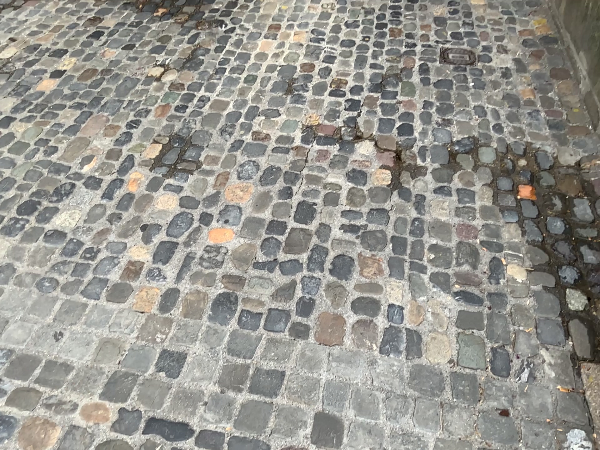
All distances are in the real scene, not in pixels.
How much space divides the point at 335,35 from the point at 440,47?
642 millimetres

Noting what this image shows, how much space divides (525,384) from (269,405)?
0.78 meters

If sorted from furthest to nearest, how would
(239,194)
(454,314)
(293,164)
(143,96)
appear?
(143,96) → (293,164) → (239,194) → (454,314)

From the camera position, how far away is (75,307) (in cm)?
174

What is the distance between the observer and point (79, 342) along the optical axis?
5.39 feet

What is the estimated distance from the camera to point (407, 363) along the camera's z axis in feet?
5.16

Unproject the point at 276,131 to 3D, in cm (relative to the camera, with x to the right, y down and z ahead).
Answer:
(-9, -46, 243)

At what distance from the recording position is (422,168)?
2.22 meters

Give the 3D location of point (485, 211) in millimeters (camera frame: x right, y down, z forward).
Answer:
(779, -59, 2035)

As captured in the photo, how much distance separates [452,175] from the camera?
219 centimetres

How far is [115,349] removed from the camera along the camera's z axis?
1622mm

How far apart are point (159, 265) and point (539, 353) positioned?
1.34m

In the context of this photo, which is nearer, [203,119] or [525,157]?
[525,157]

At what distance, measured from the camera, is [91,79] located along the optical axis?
9.16 ft

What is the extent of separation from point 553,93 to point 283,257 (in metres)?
1.73

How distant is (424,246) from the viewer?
6.24ft

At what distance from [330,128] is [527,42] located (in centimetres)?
143

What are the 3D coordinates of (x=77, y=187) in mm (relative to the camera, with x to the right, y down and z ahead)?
(-944, -165, 2162)

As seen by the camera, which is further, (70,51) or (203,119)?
(70,51)

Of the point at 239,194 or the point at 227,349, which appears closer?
the point at 227,349

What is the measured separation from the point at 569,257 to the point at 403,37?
70.7 inches

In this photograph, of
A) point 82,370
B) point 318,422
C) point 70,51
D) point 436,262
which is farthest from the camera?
point 70,51

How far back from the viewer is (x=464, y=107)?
255cm
